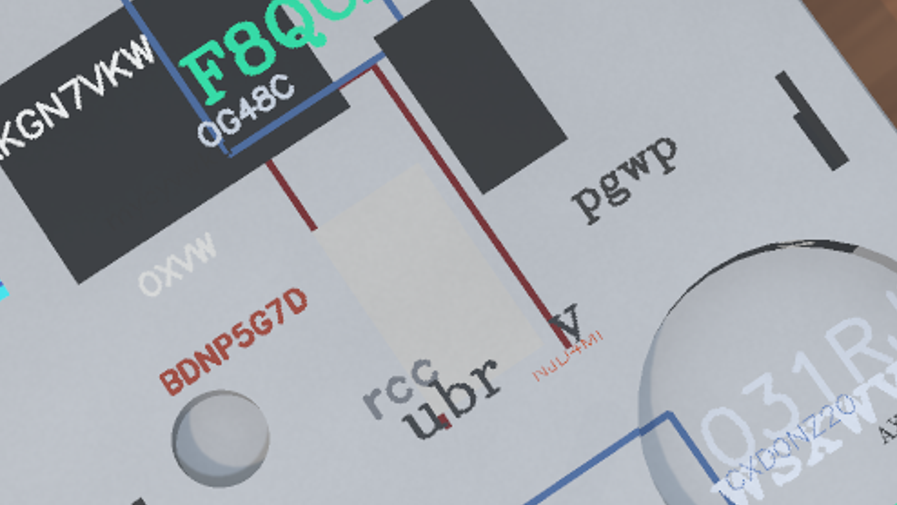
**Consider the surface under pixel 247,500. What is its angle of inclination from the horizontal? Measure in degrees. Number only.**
0

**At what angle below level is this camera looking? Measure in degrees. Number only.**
78

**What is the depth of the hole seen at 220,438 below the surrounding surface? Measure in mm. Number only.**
4

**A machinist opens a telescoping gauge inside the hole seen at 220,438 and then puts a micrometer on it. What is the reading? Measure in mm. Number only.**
12

